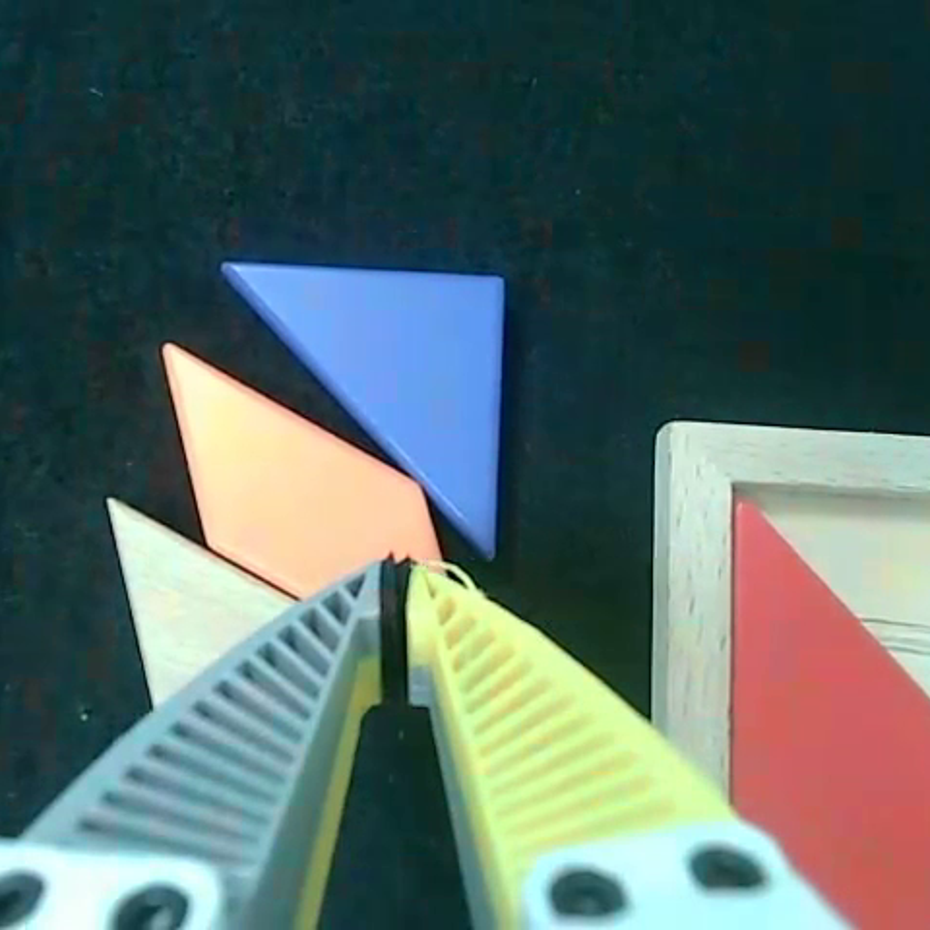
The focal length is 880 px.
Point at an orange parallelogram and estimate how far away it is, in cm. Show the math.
Pixel: (301, 508)
Edges: (238, 562), (315, 427)
Size in the image = √((315 - 238)² + (562 - 427)²) = 155 px
True size ≈ 2.5 cm
Depth = focal length · true size / size in the image = 880 · 2.5 / 155 = 14.2 cm
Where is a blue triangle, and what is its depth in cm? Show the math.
Pixel: (405, 343)
Edges: (352, 415), (498, 279)
Size in the image = √((498 - 352)² + (415 - 279)²) = 200 px
True size ≈ 3.4 cm
Depth = focal length · true size / size in the image = 880 · 3.4 / 200 = 15.0 cm
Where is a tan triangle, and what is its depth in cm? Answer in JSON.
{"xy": [194, 605], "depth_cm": 14.0}
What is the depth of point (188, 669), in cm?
13.9
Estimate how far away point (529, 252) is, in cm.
15.9
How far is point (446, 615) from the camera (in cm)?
12.1
